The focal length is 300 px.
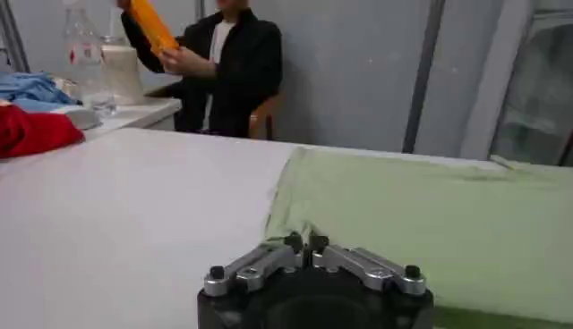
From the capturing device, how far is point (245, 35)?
3.600ft

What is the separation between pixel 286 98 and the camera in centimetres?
177.7

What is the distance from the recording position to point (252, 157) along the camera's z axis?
466 millimetres

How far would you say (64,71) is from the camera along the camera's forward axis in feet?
6.397

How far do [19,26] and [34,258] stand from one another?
7.988ft

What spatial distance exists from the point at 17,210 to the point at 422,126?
1780mm

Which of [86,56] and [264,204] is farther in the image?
[86,56]

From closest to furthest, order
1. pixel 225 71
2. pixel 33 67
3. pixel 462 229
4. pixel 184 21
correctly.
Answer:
pixel 462 229 → pixel 225 71 → pixel 184 21 → pixel 33 67

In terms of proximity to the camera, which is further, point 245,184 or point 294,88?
point 294,88

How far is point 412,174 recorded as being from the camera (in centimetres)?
42.0

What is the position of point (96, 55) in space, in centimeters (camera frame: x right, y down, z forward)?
(-39.2, -23.1, 60.0)

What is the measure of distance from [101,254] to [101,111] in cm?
49.9

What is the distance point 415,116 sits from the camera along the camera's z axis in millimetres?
1683

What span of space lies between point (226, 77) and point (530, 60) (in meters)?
1.199

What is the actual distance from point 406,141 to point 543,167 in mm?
1319

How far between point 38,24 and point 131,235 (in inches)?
92.13

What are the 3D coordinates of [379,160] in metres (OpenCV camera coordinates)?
(0.143, -0.012, 0.462)

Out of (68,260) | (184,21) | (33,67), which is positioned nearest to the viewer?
(68,260)

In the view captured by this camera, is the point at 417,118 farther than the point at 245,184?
Yes

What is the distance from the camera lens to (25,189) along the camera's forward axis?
34.5 cm

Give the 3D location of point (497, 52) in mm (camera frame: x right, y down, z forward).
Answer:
(1015, -562, 1416)

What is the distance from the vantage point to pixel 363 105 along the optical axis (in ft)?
5.642

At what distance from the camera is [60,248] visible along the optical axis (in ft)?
0.832
